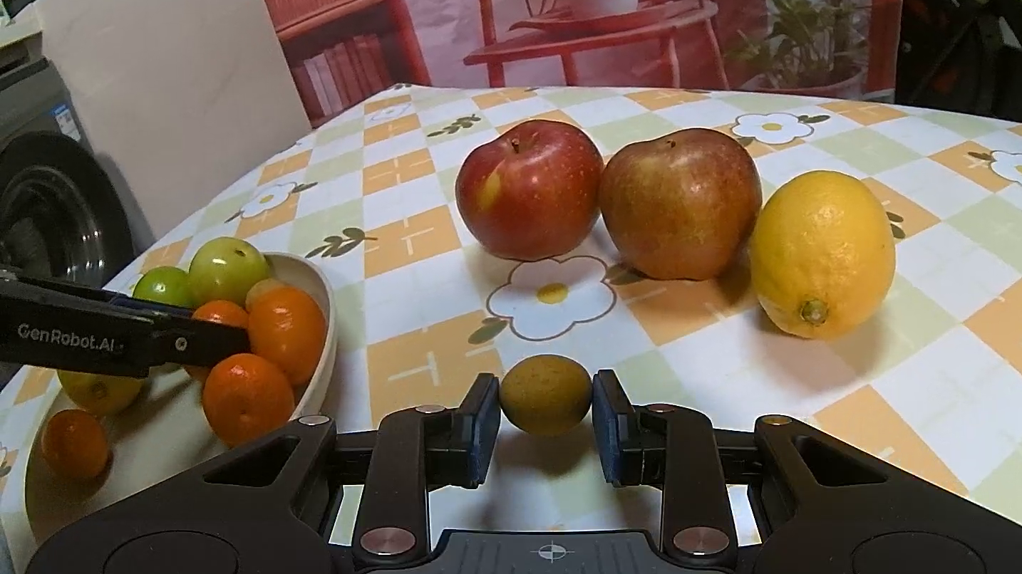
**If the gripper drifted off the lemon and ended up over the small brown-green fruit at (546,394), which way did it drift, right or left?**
Left

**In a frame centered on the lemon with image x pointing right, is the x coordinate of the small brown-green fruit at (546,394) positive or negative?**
Negative

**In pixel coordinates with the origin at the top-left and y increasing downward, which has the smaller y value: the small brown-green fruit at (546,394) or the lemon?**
The lemon

